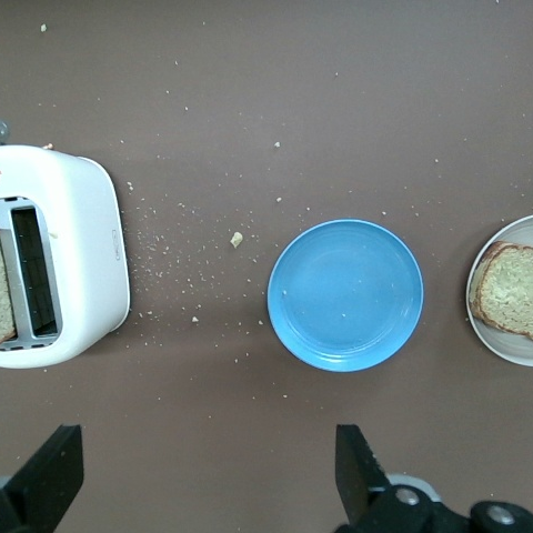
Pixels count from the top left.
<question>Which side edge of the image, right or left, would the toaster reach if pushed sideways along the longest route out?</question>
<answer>right</answer>
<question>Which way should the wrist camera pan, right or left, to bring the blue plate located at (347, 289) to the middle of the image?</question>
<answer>right</answer>
